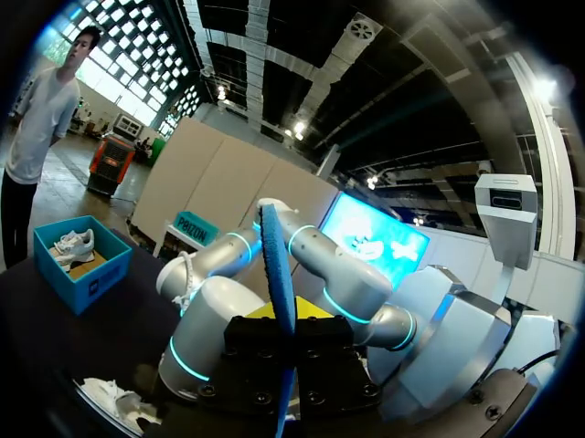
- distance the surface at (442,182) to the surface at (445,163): 81 cm
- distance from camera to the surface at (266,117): 692 cm
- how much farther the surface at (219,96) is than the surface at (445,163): 247 cm
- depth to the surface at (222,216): 216 cm
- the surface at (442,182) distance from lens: 465 cm
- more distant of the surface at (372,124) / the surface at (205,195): the surface at (372,124)
